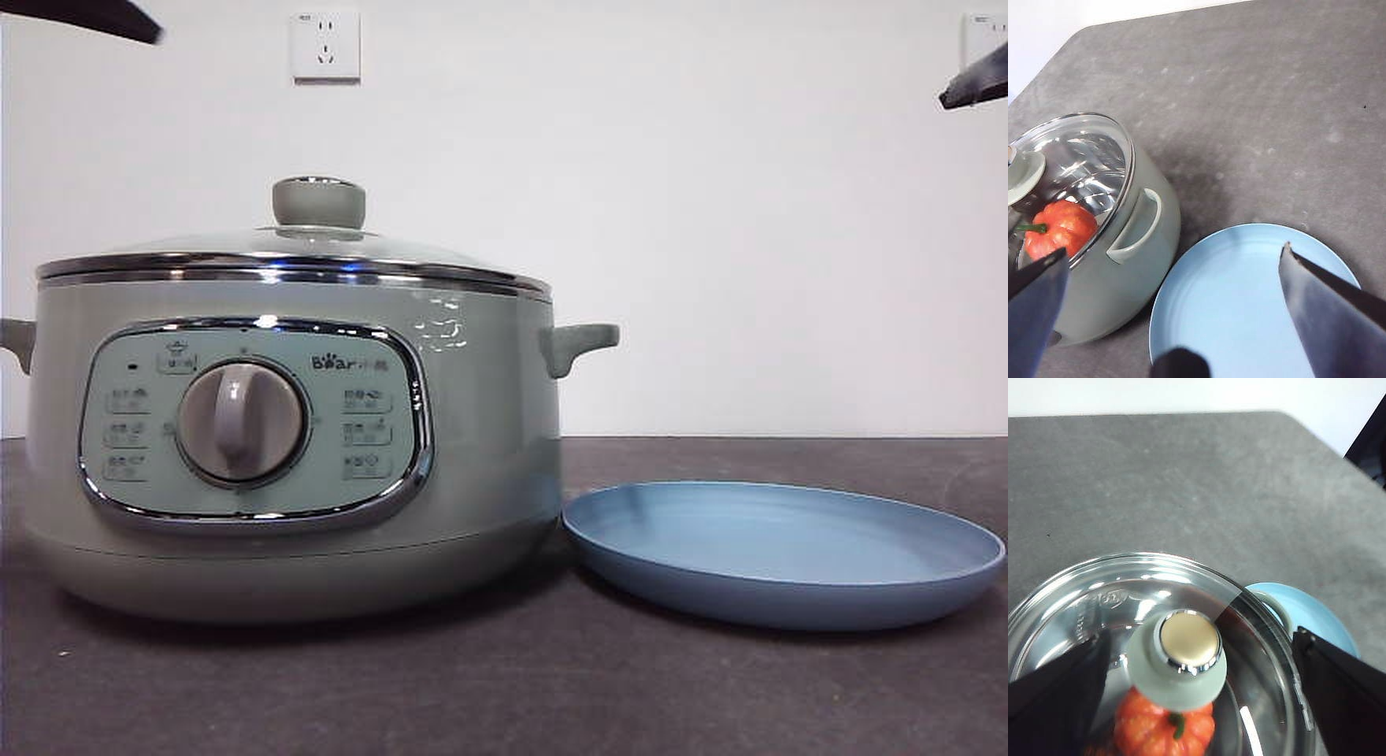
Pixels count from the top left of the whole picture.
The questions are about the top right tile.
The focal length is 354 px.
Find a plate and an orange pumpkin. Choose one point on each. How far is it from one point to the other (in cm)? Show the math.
Plate: at (1254, 307), depth ≈ 34.9 cm
Orange pumpkin: at (1062, 223), depth ≈ 38.1 cm
Offset in the image plane ≈ 21.4 cm
Depth offset = 38.1 - 34.9 = 3.2 cm
Straight-line distance = √(offset in the image plane² + depth offset²) = √(21.4² + 3.2²) = 21.6 cm
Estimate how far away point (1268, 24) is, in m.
0.621
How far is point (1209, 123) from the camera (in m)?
0.536
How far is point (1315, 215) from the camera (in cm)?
38.0
